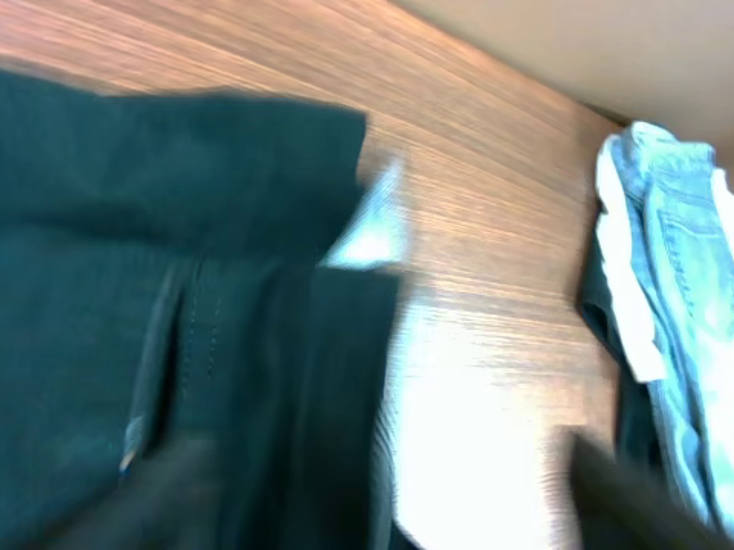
Input: Tell me the sideways distance I'd have to cover to line up with the black cloth seen at (123, 222). Measure in inches. Answer in a sentence.
Output: I'd say 4.5 in to the left.
Input: How far forward along the approach axis does the black cloth seen at (123, 222) sit relative to the gripper's fingertips, in inches? Tell me briefly.
Output: Roughly 5.2 in.
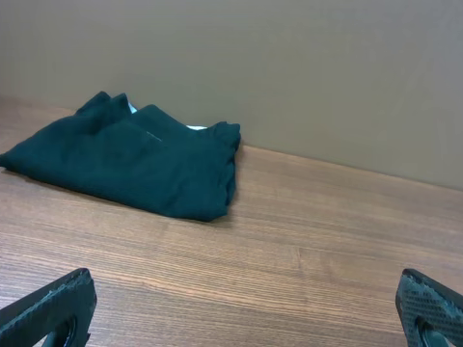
Input: Tell me the sideways distance I'd have to cover to line up with the dark green garment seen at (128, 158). Measure in inches. Answer in a sentence.
Output: I'd say 6.5 in to the left.
Input: How far forward along the approach axis does the dark green garment sit relative to the gripper's fingertips, in inches? Tell me briefly.
Output: Roughly 12.8 in.
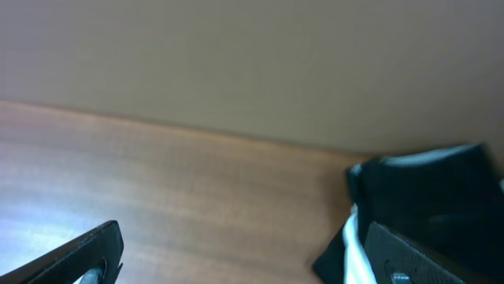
Input: Tell me the sideways distance I'd have to cover to line up with the black cloth seen at (431, 194). Measure in inches. Answer in a sentence.
Output: I'd say 10.3 in to the right.
Input: How far forward along the approach axis does the black cloth seen at (431, 194) sit relative to the gripper's fingertips, in inches? Tell me briefly.
Output: Roughly 9.1 in.
